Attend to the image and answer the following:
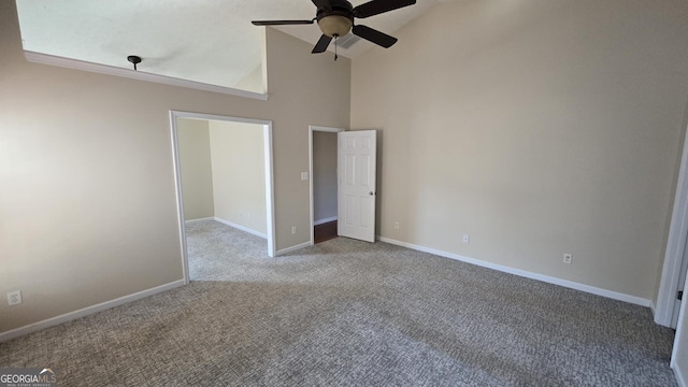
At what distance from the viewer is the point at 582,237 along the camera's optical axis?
320 centimetres

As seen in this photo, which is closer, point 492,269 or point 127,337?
point 127,337

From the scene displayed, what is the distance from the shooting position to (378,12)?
212 centimetres

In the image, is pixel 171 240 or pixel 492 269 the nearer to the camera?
pixel 171 240

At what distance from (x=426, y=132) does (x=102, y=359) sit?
4508mm

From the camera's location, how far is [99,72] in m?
2.61

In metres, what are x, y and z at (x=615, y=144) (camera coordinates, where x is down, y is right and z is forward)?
(-0.53, 2.95, 2.94)

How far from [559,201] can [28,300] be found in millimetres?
5635

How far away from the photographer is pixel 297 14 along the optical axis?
3.59 metres

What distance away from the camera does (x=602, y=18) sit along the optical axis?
9.45 ft

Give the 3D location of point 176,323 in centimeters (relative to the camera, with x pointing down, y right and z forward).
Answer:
(126, -163, 262)

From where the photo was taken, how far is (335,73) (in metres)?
4.83

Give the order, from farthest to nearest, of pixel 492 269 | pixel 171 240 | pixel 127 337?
1. pixel 492 269
2. pixel 171 240
3. pixel 127 337

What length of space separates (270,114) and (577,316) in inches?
174

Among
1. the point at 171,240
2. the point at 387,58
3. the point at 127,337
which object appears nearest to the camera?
the point at 127,337

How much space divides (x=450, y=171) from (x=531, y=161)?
40.0 inches

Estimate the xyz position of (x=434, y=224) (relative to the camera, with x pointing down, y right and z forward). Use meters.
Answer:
(0.49, 1.47, 4.36)

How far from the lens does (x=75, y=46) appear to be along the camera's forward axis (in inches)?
137

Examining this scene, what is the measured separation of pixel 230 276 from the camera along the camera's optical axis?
11.8 feet

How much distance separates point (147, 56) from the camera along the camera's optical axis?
403 cm

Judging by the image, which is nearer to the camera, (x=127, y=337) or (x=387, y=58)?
(x=127, y=337)

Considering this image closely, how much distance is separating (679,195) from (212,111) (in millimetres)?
4921

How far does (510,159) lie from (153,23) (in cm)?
483
